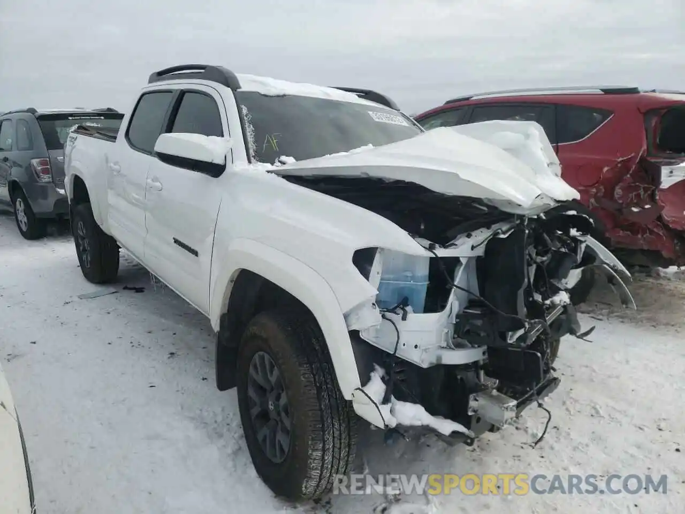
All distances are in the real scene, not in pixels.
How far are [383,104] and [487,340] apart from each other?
2.66 meters

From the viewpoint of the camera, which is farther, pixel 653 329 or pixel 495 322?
pixel 653 329

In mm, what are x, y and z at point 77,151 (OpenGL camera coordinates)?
(-2598, 1030, -5043)

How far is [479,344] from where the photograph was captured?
2006mm

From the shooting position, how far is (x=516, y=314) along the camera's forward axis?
80.4 inches

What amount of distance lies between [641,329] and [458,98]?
3.41 meters

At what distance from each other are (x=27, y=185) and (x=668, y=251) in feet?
24.6

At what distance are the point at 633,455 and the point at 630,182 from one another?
93.8 inches

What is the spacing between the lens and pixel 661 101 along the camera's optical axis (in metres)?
4.29

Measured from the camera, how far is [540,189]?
215 centimetres

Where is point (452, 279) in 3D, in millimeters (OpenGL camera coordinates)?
(445, -92, -2082)

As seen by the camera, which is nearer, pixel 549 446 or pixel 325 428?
pixel 325 428

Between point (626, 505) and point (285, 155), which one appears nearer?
point (626, 505)

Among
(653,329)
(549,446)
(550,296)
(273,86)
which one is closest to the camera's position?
(550,296)

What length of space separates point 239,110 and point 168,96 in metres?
1.10

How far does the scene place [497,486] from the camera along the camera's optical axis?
2.49m

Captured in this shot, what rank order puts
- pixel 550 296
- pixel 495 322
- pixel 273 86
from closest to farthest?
pixel 495 322 < pixel 550 296 < pixel 273 86

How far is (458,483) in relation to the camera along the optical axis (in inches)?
98.4

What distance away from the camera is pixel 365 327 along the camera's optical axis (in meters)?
1.87

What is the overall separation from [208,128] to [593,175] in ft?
10.9

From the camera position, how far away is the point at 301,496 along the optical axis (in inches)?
87.0

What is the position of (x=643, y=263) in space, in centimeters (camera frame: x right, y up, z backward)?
(257, -5, -439)

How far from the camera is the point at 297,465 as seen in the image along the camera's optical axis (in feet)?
7.07
